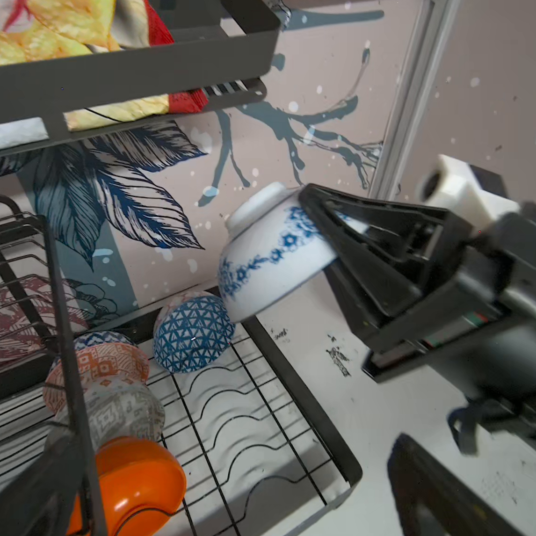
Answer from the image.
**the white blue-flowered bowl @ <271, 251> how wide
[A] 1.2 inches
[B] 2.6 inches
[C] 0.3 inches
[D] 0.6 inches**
B

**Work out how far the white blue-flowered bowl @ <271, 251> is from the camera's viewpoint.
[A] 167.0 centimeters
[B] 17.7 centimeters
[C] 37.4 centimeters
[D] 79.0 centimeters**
B

